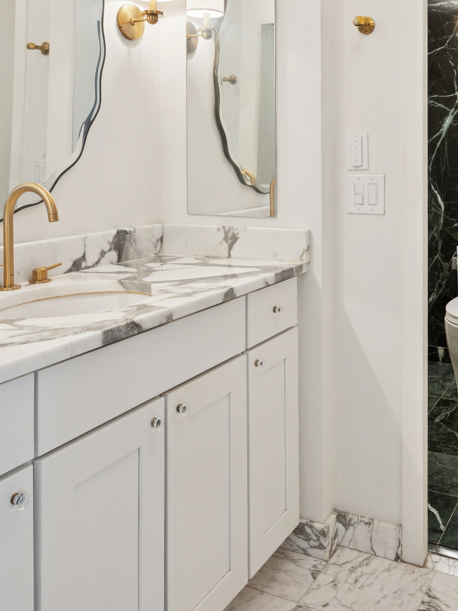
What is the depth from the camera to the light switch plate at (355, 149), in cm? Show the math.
Edges: (356, 133), (357, 170)
Actual size across the line of sight ≈ 11.6 cm
Size in the image = √((357 - 356)² + (170 - 133)²) = 37 px
Focal length ≈ 610 px
Distance = focal length · actual size / size in the image = 610 · 11.6 / 37 = 191.2 cm
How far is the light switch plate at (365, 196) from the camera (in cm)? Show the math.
Edges: (365, 173), (365, 214)
Actual size across the line of sight ≈ 13.0 cm
Size in the image = 214 - 173 = 41 px
Distance = focal length · actual size / size in the image = 610 · 13.0 / 41 = 193.4 cm
